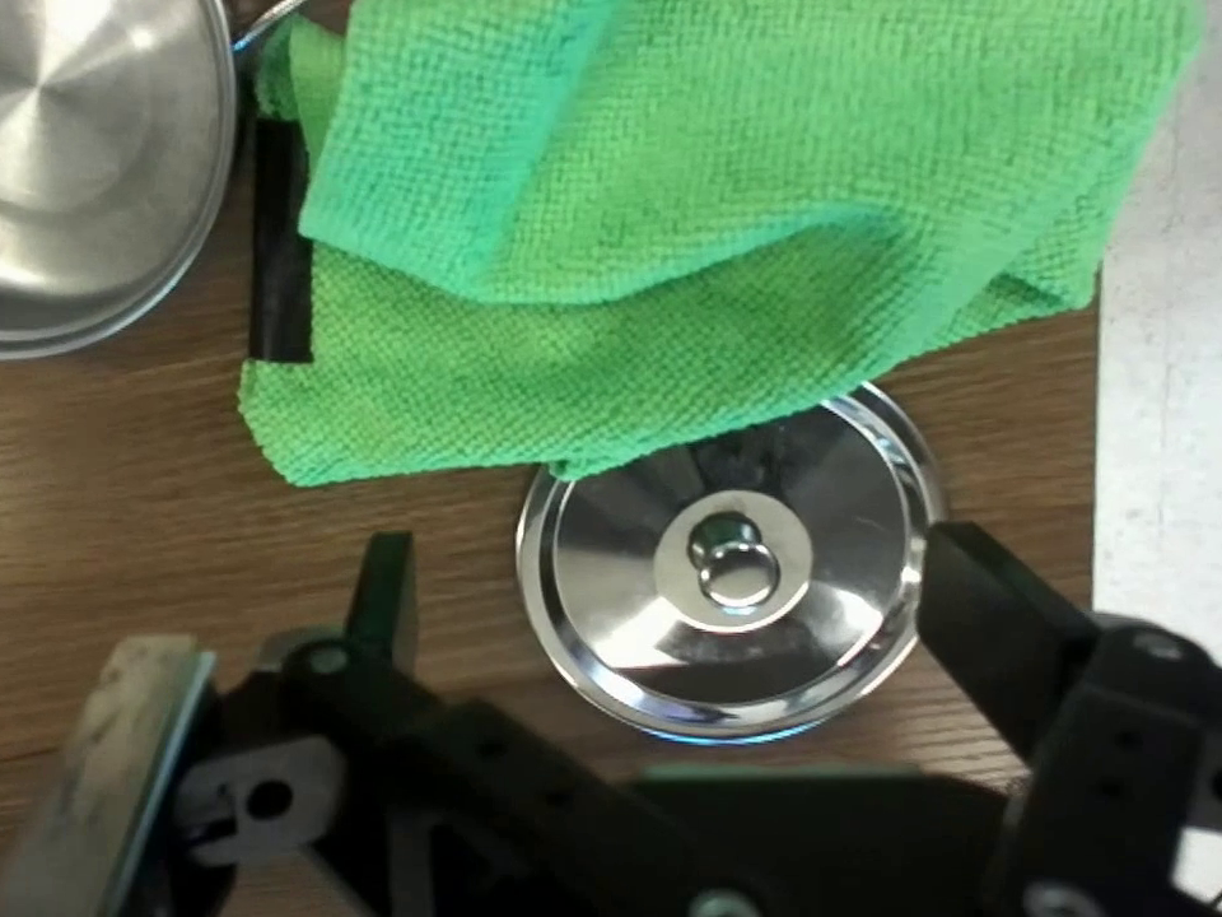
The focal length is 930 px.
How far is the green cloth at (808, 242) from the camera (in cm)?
18.4
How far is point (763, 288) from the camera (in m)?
0.187
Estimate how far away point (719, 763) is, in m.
0.243
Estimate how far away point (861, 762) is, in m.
0.243
